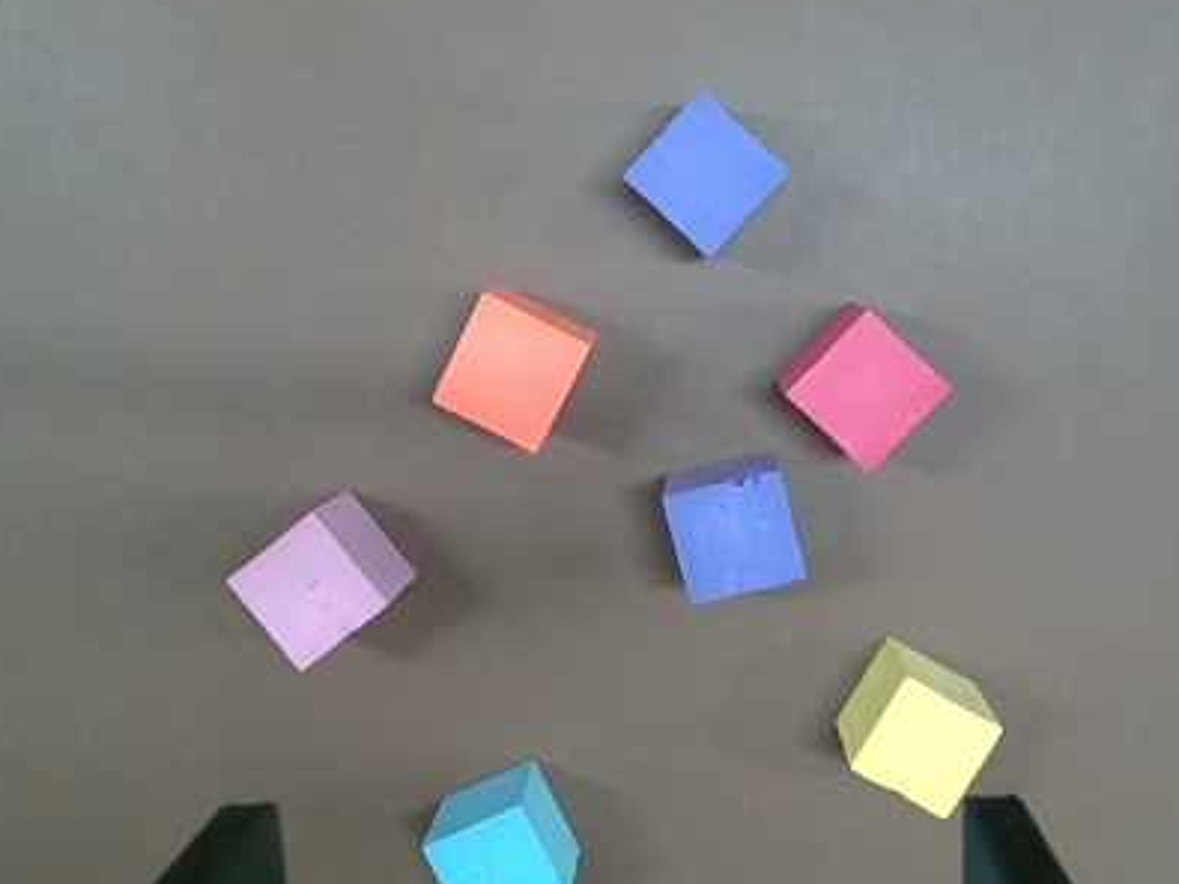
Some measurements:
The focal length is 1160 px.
Operator: If the robot pushed the blue block @ <705, 171> sideways toward the orange block @ <520, 356>, would it push to the left or right, as seen by the camera?
Robot: Left
Operator: If paper is unrolled rightward across the image from beyond both, which of the blue block @ <705, 171> or the pink block @ <332, 568> vanishes under it second?
Robot: The blue block
Operator: If a scanner bar swept this photo starting at its right side, which would it pass over later, the blue cube @ <732, 521> or the pink block @ <332, 568>?
Robot: The pink block
